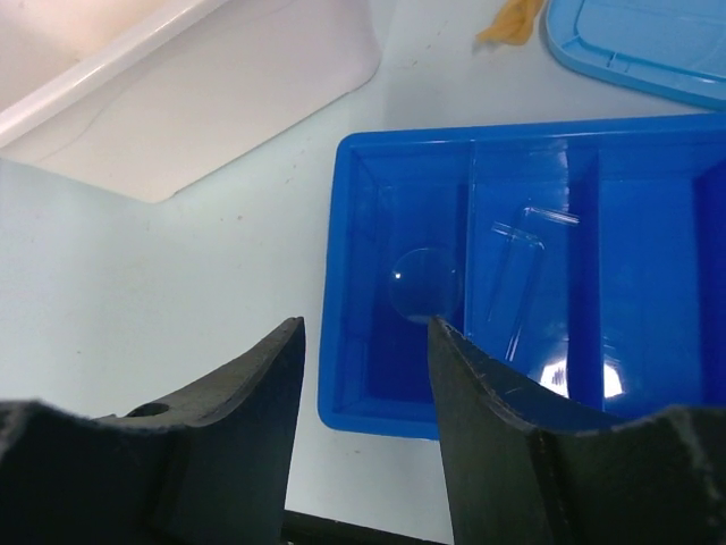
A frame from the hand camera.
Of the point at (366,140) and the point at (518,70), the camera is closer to the point at (366,140).
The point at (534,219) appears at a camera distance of 34.4 cm.
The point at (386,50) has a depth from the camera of 40.8 cm.
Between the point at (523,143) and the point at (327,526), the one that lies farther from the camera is the point at (327,526).
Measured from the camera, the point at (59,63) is 43.3 cm away.
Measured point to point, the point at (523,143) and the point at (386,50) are 19.2 cm apart.
